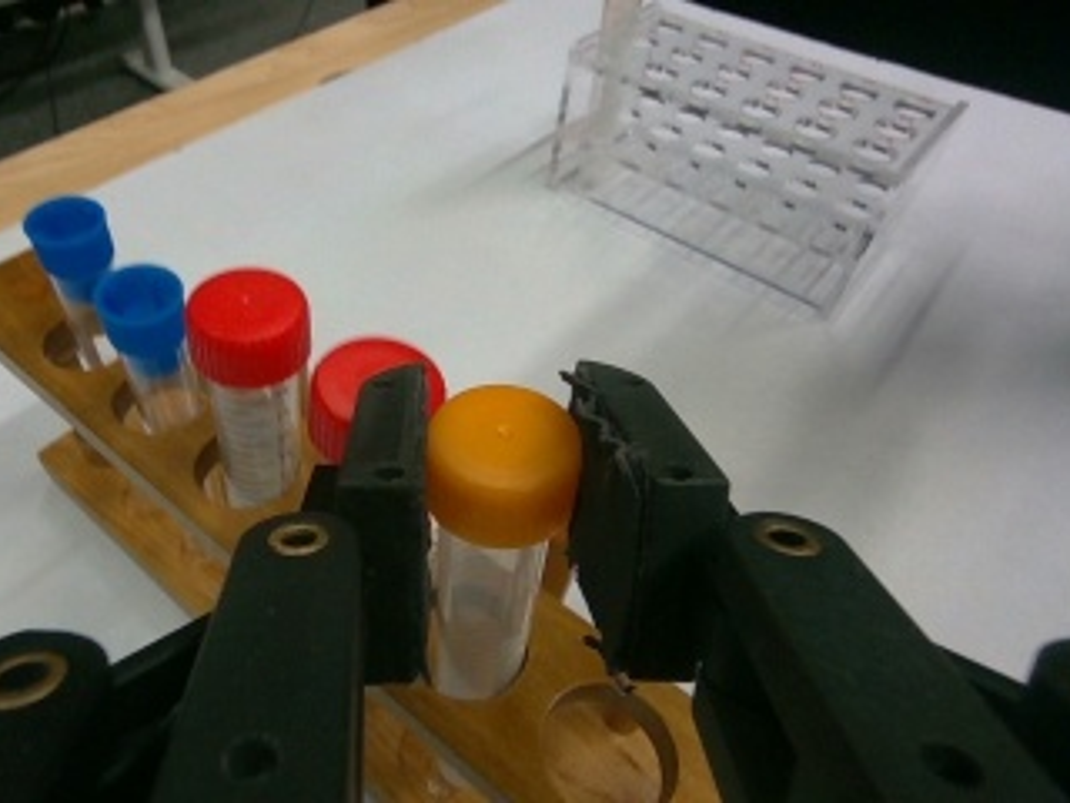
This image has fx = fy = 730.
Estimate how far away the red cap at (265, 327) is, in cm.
12.1
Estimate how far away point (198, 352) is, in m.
0.124
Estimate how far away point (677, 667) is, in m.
0.079
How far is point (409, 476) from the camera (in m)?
0.075
